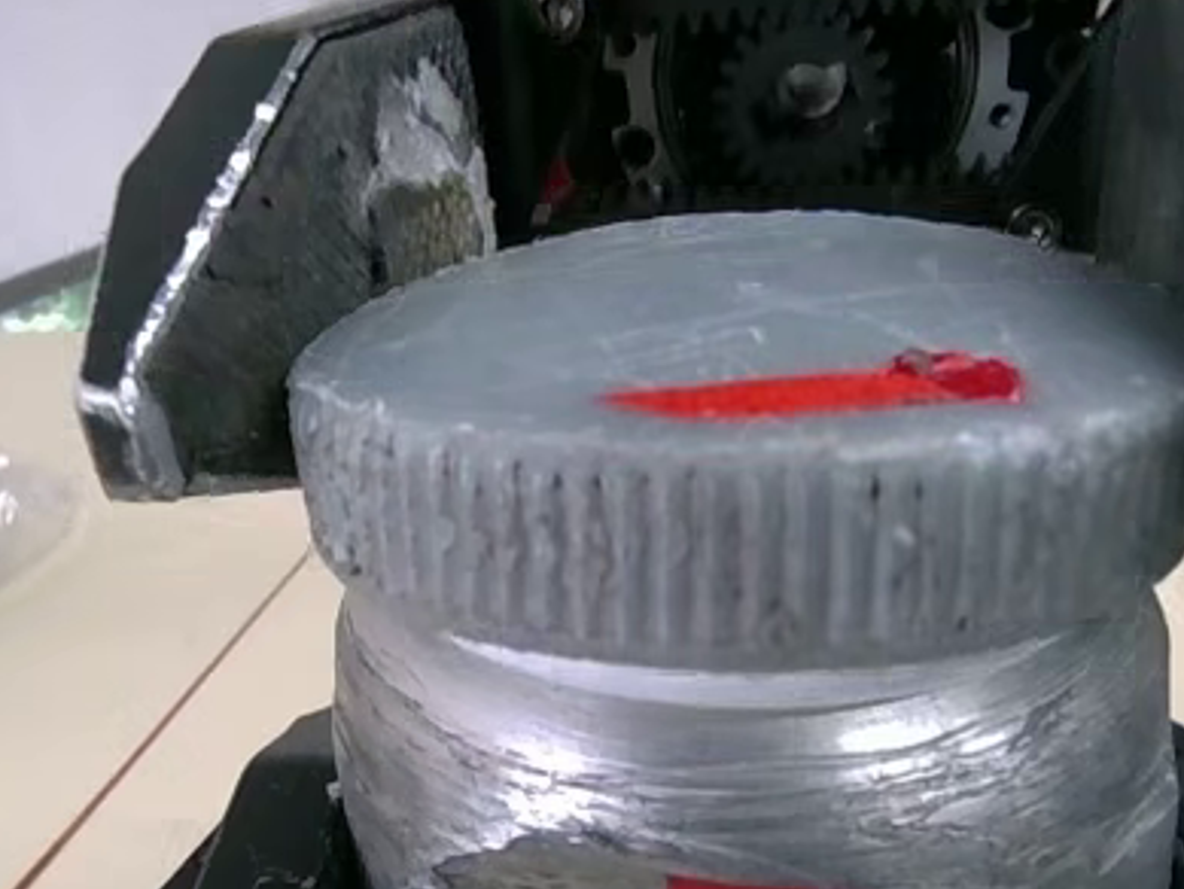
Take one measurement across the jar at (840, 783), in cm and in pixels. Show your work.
Physical size ≈ 4.6 cm
Edges: (342, 783), (1173, 783)
Apparent size = 1173 - 342 = 831 px
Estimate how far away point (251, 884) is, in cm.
6.8
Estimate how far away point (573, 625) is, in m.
0.054
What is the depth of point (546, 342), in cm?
6.1
